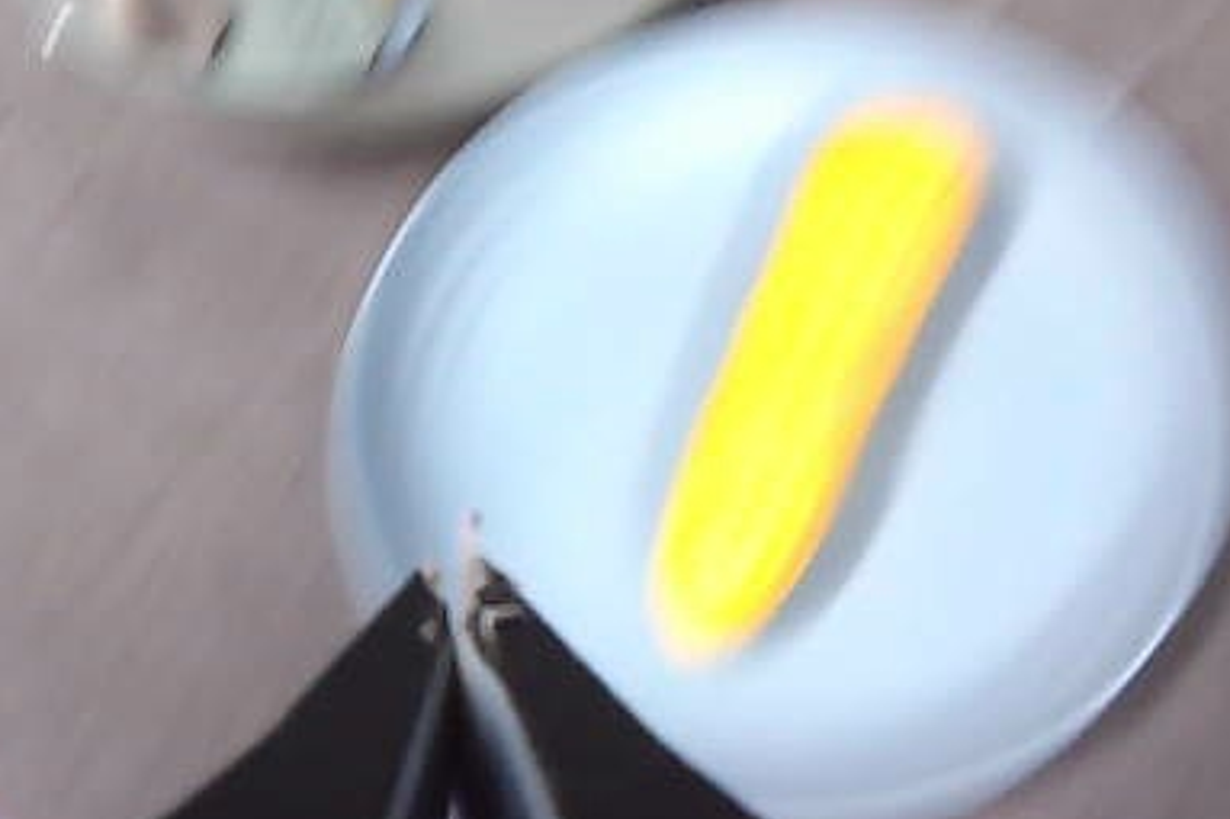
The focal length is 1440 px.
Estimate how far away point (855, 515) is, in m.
0.333
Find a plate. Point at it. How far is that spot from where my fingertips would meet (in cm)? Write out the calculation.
Where the fingertips would meet: pixel (457, 602), depth ~ 13.4 cm
Plate: pixel (1077, 393), depth ~ 33.5 cm
Ahead = object depth - fingertip depth = 33.5 - 13.4 = 20.1 cm
Right of the fingertips ~ 14.3 cm
Down from the fingertips ~ -1.0 cm
Distance = sqrt(ahead**2 + right**2 + down**2) = sqrt(20.1**2 + 14.3**2 + (-1.0)**2) = 24.7 cm
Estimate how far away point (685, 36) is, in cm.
38.6
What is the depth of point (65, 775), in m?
0.349
